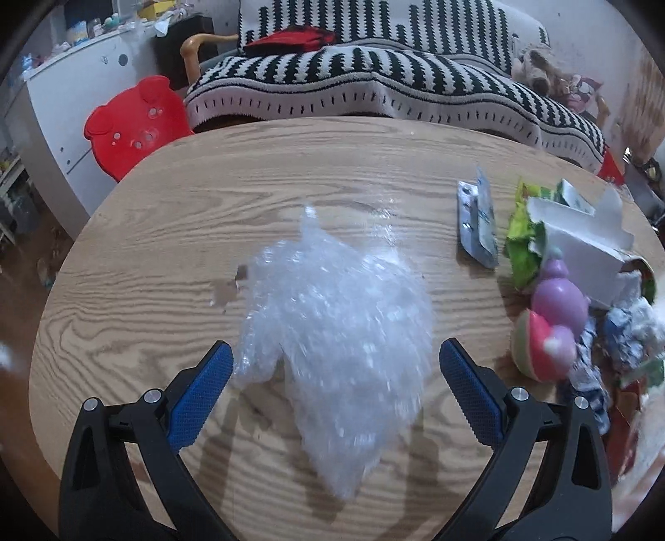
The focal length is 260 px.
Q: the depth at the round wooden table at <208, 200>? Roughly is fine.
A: Roughly 23 cm
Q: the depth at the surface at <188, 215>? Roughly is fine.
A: Roughly 22 cm
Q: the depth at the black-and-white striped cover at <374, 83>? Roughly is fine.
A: Roughly 55 cm
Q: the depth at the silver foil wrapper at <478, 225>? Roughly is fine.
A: Roughly 17 cm
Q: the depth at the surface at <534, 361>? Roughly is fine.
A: Roughly 10 cm
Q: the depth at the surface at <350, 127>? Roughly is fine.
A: Roughly 31 cm
